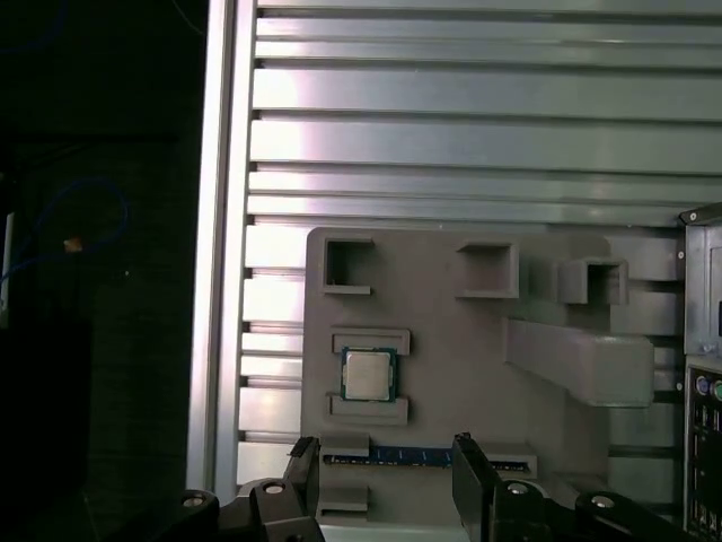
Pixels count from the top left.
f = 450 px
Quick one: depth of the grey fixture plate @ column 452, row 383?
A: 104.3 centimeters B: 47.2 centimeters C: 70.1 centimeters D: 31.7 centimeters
D: 31.7 centimeters
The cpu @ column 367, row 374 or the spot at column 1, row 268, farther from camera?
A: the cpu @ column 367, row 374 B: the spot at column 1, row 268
B: the spot at column 1, row 268
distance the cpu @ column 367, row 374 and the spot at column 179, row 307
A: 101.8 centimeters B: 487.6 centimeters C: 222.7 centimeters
A: 101.8 centimeters
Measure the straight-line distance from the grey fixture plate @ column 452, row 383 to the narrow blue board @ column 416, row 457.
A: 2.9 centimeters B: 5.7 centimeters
B: 5.7 centimeters
